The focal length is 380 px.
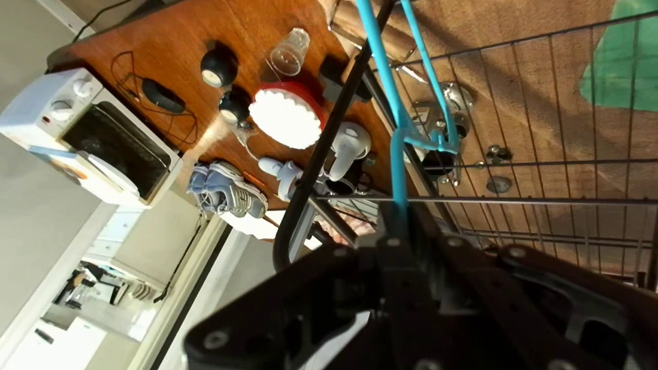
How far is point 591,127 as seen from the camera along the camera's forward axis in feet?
1.84

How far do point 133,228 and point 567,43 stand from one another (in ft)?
11.32

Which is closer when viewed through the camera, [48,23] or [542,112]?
[542,112]

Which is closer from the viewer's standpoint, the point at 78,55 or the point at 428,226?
the point at 428,226

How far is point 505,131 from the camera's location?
2.043 feet

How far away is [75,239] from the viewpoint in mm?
1921

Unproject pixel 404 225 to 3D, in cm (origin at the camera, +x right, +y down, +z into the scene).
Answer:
(2.8, 1.5, 14.6)

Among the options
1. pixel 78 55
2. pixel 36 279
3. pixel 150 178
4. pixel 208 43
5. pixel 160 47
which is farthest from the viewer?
pixel 36 279

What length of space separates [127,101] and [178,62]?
295 mm

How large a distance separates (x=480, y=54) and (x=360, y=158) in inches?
13.81

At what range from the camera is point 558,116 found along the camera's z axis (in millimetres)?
564

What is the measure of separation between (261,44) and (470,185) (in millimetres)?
487

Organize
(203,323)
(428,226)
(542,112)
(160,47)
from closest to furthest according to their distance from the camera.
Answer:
(203,323), (428,226), (542,112), (160,47)

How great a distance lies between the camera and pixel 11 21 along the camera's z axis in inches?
67.40

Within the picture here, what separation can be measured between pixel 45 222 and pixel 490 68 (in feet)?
6.81

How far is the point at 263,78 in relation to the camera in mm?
726

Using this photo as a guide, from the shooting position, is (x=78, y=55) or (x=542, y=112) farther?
(x=78, y=55)

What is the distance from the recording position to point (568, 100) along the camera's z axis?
0.54 meters

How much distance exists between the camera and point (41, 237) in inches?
70.88

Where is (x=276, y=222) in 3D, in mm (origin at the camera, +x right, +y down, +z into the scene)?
(-191, 123, 1291)

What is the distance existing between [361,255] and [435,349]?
0.06m

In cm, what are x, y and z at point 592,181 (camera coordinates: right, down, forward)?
(44.7, -0.8, 64.9)

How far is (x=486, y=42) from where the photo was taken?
19.91 inches
